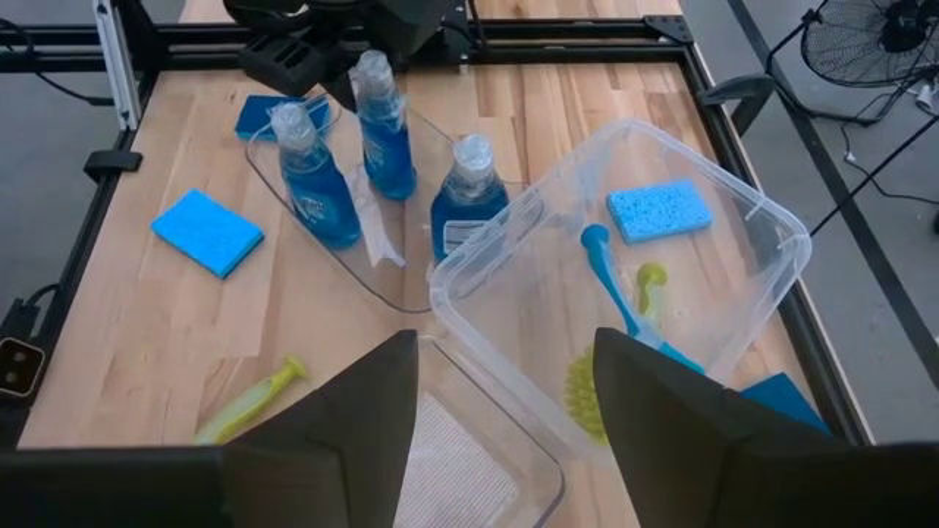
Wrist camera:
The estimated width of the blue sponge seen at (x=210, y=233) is 6.3 cm.
